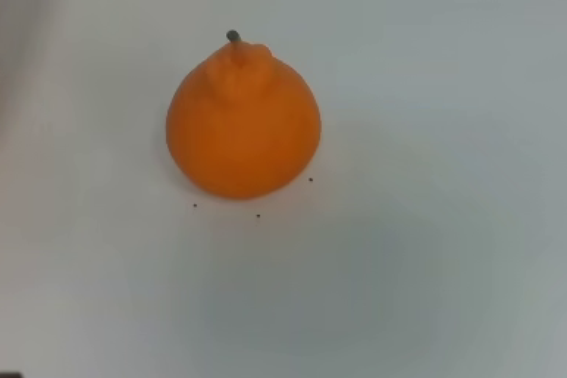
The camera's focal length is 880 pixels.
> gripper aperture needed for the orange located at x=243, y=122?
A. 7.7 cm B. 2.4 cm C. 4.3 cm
A
